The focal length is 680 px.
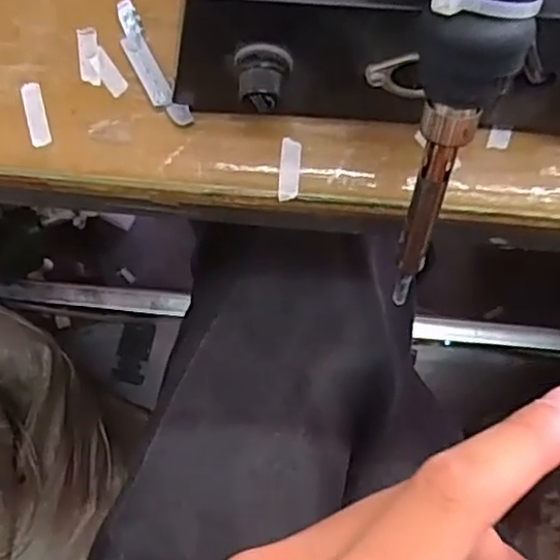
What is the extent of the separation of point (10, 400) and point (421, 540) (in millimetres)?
655

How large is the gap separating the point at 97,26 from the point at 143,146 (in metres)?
0.041

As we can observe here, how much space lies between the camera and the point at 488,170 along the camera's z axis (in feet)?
0.694

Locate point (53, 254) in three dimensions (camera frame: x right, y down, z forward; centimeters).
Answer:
(-30.9, -3.4, 91.4)

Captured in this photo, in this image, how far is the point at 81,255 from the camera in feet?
3.111

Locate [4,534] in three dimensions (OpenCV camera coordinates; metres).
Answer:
(-0.253, 0.234, 0.605)

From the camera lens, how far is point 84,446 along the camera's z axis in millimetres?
758

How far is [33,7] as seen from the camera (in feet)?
0.709

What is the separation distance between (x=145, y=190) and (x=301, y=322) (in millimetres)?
207

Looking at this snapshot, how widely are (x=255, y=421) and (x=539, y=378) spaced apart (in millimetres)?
672

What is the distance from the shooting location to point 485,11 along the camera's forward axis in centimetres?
13.8

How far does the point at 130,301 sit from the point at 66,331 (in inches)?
9.39

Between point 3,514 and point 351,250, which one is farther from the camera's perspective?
point 3,514

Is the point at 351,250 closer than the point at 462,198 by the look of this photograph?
No

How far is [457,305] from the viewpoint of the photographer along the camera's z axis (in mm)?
996

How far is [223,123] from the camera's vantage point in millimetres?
213

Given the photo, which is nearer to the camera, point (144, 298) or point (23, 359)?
point (23, 359)

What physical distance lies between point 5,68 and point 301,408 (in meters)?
0.251

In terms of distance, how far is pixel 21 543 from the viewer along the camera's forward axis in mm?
663

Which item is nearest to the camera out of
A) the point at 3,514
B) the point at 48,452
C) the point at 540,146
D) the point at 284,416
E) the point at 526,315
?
the point at 540,146

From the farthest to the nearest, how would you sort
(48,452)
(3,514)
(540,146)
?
(48,452) → (3,514) → (540,146)

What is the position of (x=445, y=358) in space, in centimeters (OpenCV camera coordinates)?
(24.2, 11.4, 99.6)

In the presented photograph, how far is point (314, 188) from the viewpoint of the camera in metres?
0.212
